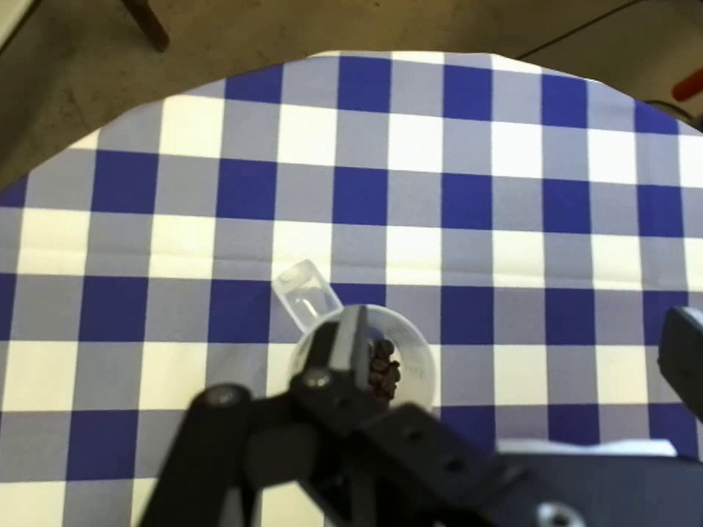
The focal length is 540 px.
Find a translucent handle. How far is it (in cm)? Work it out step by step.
Position in the image: (302, 288)
Edge pixels: (285, 308), (325, 281)
Apparent size = sqrt((325 - 285)^2 + (308 - 281)^2) = 48 px
Real size: about 3.4 cm
Depth = focal length * real size / apparent size = 540 * 3.4 / 48 = 38.2 cm
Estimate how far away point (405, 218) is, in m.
0.40
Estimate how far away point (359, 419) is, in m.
0.10
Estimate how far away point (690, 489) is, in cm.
8.8
